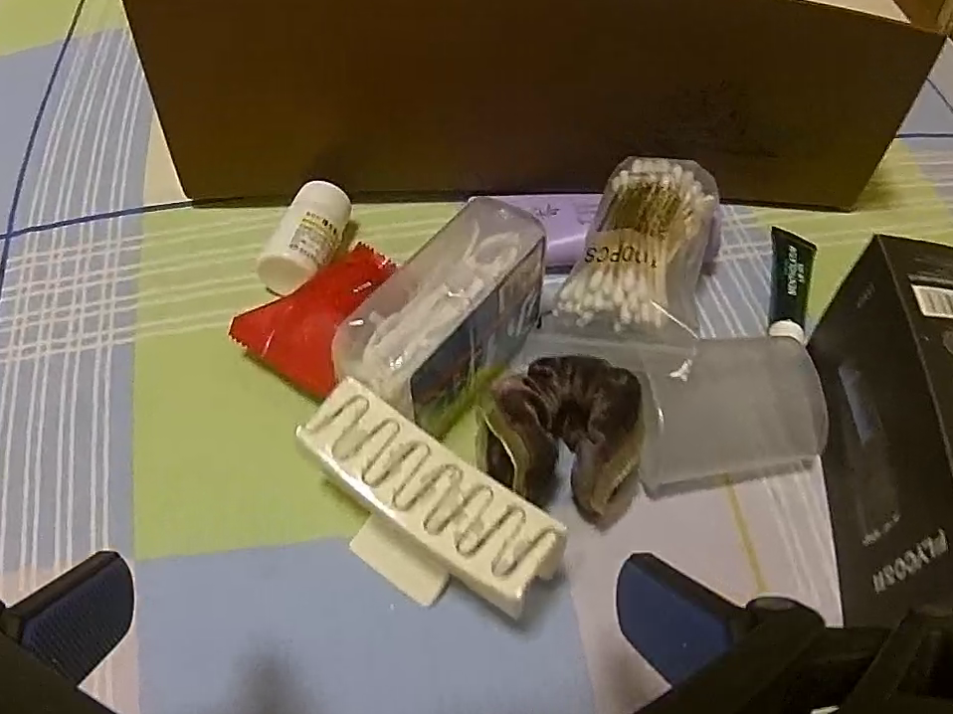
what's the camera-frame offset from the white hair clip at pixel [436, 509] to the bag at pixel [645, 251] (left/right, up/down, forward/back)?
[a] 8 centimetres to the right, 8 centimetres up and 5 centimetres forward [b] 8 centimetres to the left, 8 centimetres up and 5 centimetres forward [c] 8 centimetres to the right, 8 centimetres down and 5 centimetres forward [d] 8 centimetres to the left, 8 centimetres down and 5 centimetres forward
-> a
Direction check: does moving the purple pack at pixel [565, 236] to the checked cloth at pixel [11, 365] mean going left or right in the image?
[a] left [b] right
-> a
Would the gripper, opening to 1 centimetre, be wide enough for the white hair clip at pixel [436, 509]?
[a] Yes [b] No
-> b
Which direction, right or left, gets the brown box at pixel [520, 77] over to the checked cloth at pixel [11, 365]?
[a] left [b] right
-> a
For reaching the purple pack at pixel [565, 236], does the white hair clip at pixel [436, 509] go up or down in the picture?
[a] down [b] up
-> b
